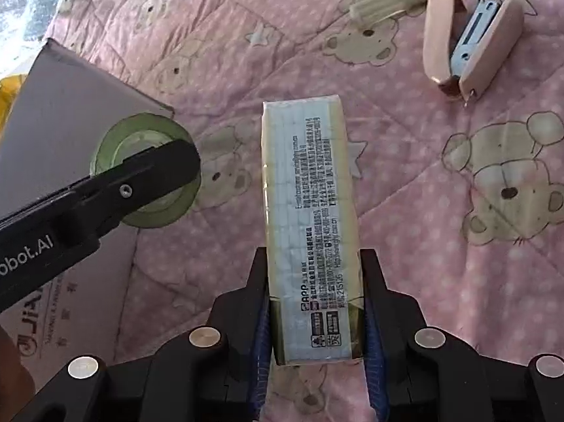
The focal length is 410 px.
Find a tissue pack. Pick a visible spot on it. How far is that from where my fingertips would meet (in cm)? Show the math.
Where the fingertips would meet: at (314, 267), depth ≈ 12.9 cm
Tissue pack: at (311, 220), depth ≈ 10.3 cm
Forward = object depth - fingertip depth = 10.3 - 12.9 = -2.6 cm
Right of the fingertips ≈ -0.1 cm
Down from the fingertips ≈ -2.0 cm
Distance = √(forward² + right² + down²) = √((-2.6)² + (-0.1)² + (-2.0)²) = 3.3 cm
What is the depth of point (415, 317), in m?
0.090
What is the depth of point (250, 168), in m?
0.244
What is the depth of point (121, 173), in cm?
13.8
